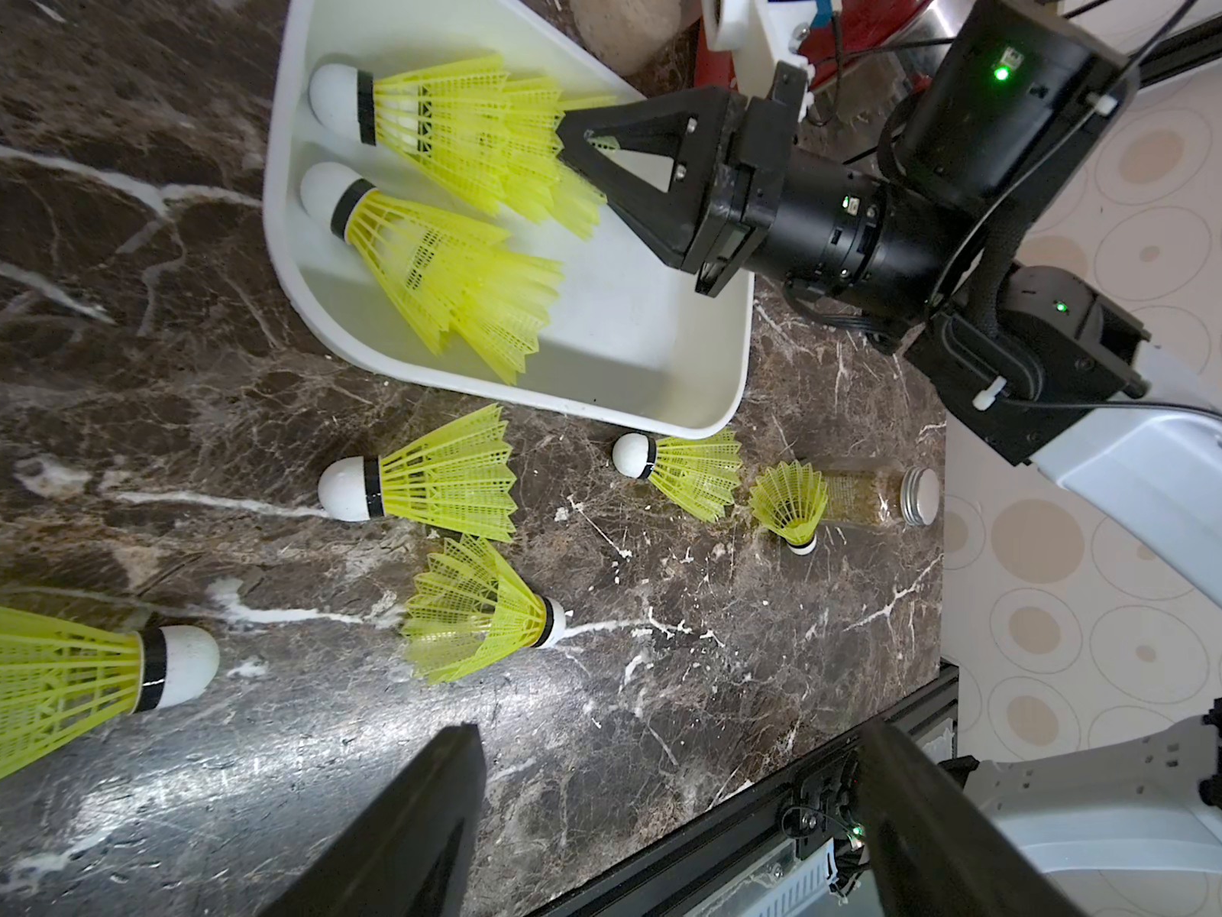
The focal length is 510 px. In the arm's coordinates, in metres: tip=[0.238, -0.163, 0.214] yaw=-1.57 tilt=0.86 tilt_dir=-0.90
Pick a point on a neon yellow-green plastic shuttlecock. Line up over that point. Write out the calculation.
Neon yellow-green plastic shuttlecock: at (474, 616)
Where the gripper would land: (381, 578)
Offset right in the picture ≈ 0.045 m
Offset up in the picture ≈ -0.025 m
Picture right, in the arm's axes = (cos(yaw), sin(yaw)) = (cos(-1.57), sin(-1.57)) = (0.001, -1.000)
Picture up, in the arm's axes = (-sin(yaw), cos(yaw)) = (1.000, 0.001)
Move = offset right × picture right + offset up × picture up = 0.045 × (0.001, -1.000) + (-0.025) × (1.000, 0.001) = (-0.025, -0.045) m
Target = tip + move = (0.238, -0.163) + (-0.025, -0.045) = (0.213, -0.208) m
Length of the move = √((-0.025)² + (-0.045)²) = 0.051 m
Lined up before moving (within 0.02 m)? 0.051 ≥ 0.02, so no
